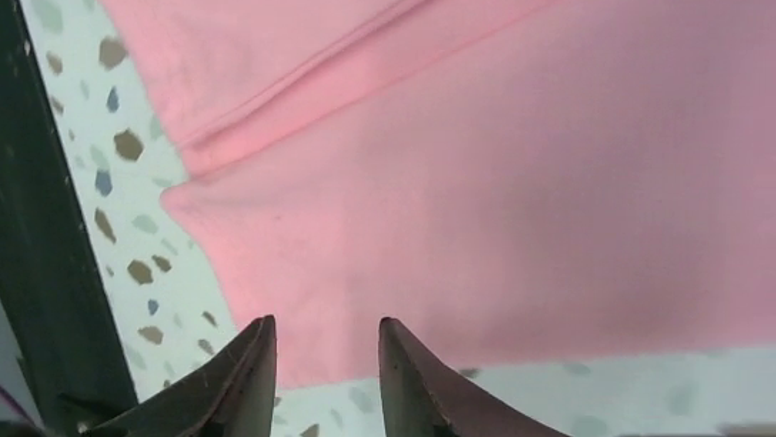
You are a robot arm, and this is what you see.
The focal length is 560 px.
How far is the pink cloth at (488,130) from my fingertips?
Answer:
roughly 3.1 inches
